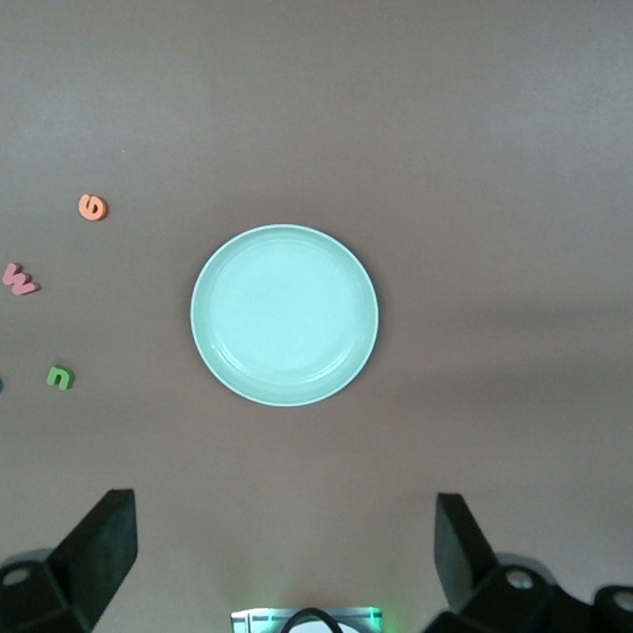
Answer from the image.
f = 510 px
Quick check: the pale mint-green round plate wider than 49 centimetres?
No

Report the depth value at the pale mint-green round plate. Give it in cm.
55.7 centimetres

